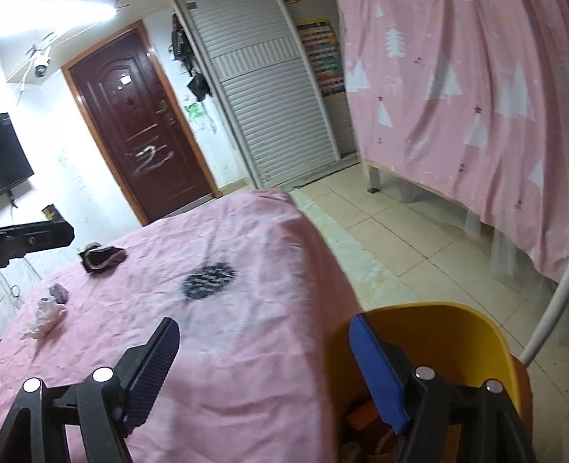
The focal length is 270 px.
Input: Point <297, 252> and point <424, 203>: distance (cm)? Reply in plain English.
Output: Taking depth into account, point <297, 252> and point <424, 203> are 151 cm apart.
Input: Please determine whether point <373, 342> is closer to the camera than point <365, 44>.
Output: yep
Input: I want to know how far point <373, 342> is from point <428, 65>. Give it in cm. Reply in plain English.
Output: Going straight from point <373, 342> to point <428, 65> covers 130 cm.
Input: whether point <297, 252> is farther from the viewer than point <428, 65>
Output: nope
Input: Point <365, 44> is how far from point <126, 83> (cm)? Reply in plain English.
Output: The estimated distance from point <365, 44> to point <126, 83> is 210 cm.
Input: State how much farther from the camera point <126, 83> is than point <167, 398>. Give it in cm. Reply in plain English.
Output: Measured from the camera, point <126, 83> sits behind point <167, 398> by 181 cm.
Input: Work out how far point <424, 203> is from the camera's viewpoint. Give it in cm. Reply in plain English.
Output: In camera coordinates, point <424, 203> has a depth of 147 cm.
